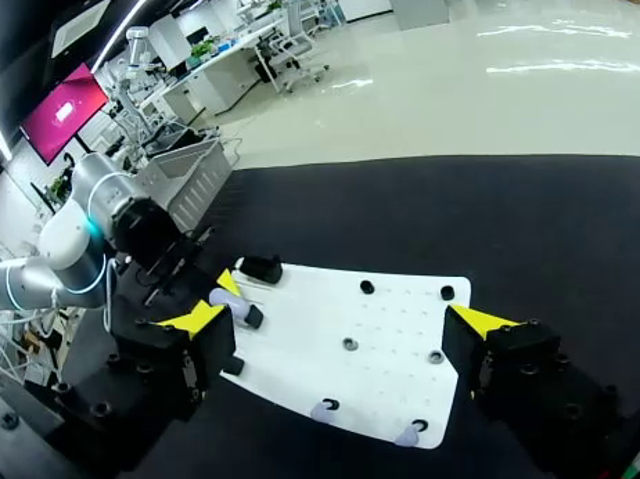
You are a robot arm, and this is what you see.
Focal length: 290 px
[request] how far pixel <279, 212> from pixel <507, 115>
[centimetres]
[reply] 161.9 cm.
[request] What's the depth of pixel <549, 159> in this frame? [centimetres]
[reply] 27.1 cm.
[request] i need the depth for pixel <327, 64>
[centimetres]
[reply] 314.2 cm.
